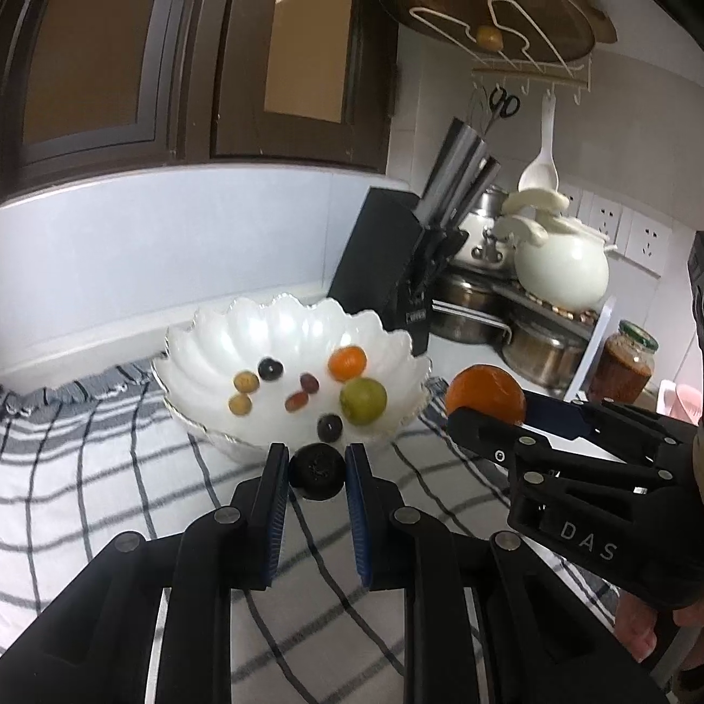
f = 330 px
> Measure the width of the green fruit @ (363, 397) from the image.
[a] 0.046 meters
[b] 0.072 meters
a
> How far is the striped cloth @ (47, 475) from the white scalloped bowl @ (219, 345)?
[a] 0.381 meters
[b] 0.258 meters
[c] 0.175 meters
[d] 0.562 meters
b
